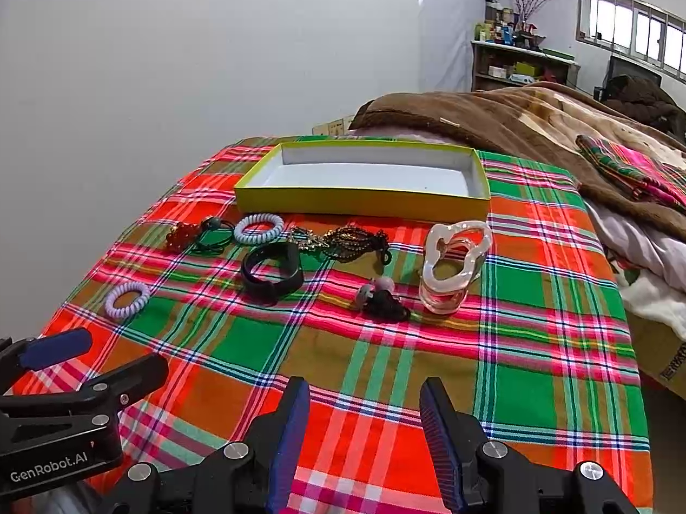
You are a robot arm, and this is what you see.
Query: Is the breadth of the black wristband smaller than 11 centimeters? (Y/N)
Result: Y.
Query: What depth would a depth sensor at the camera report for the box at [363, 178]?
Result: 40.4 centimeters.
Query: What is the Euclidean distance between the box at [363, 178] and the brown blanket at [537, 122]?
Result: 59.2 centimeters.
